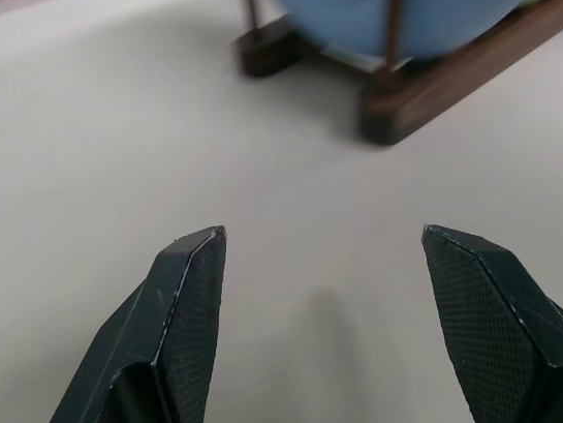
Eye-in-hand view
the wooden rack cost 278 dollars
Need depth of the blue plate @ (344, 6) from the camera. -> 16.3 centimeters
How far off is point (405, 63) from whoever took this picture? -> 18.6 centimeters
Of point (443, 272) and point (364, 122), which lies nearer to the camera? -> point (443, 272)
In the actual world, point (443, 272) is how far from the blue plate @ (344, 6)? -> 12.2 centimeters
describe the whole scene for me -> a pale, mostly bare surface fills the view, with two dark gripper fingers coming in from the bottom corners. at the top right there's a blurry dark brown wooden rack with upright rods, holding something blue and rounded. a bit of green shows behind it near the top edge.
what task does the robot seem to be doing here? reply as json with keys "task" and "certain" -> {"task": "possibly putting something in or taking something out of the wooden rack", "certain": false}
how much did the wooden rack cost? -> 278 dollars
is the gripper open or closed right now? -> it's open, with a wide gap between the fingers.
